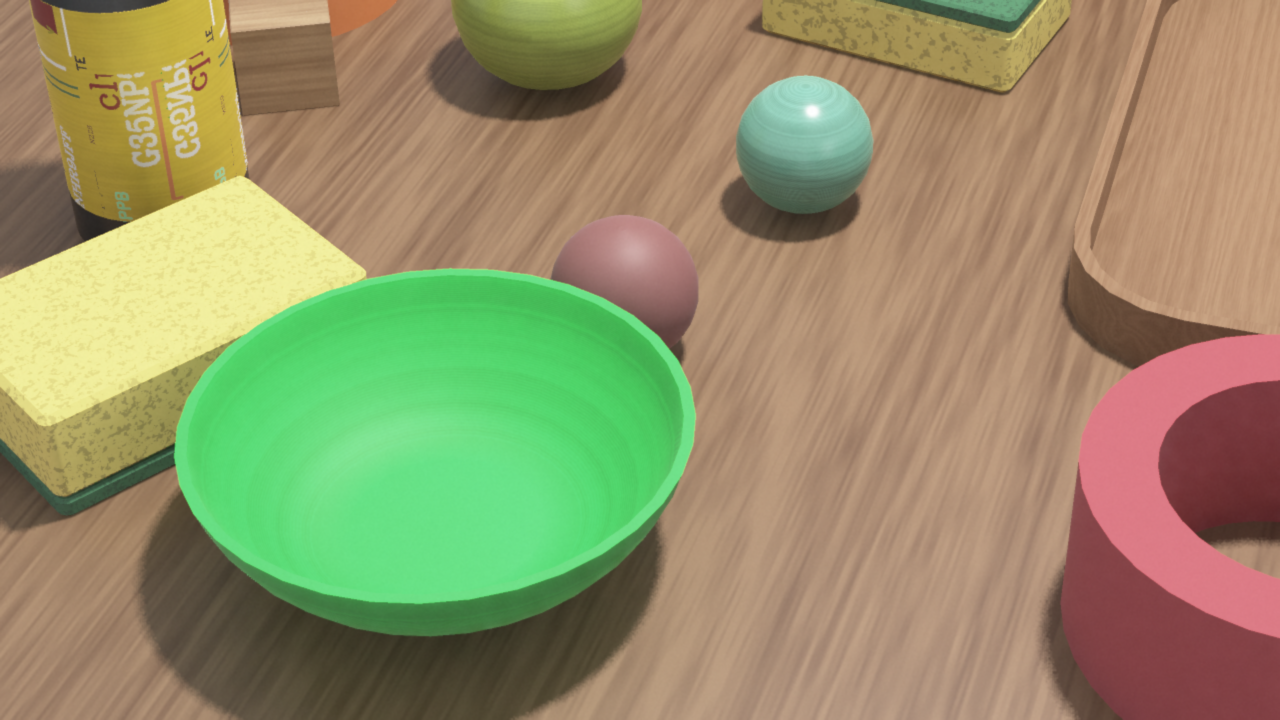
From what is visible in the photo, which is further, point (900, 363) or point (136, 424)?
point (900, 363)

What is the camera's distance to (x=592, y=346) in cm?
63.3

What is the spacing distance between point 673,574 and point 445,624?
0.248 feet

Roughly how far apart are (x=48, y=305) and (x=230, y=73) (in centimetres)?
10.3

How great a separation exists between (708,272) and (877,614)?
15.4cm

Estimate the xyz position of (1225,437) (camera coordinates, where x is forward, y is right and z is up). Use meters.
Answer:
(0.592, 0.150, -0.020)

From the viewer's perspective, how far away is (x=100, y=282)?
0.65 m

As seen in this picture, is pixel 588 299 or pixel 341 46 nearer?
pixel 588 299

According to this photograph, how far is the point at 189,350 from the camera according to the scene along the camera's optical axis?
2.053ft

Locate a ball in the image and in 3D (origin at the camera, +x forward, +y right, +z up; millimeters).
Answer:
[634,272], at (643, -2, 24)

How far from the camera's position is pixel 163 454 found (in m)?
0.64

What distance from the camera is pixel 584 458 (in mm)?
626

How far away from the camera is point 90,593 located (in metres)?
0.60

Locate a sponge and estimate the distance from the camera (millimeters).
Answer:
[142, 333], 631 millimeters

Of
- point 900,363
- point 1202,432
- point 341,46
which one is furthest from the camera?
point 341,46

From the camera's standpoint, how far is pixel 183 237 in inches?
26.25

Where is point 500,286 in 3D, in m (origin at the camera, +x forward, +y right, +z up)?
(0.641, -0.039, 0.020)

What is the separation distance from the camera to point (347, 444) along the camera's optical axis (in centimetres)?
63.4

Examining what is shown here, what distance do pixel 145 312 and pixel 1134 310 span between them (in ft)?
0.91
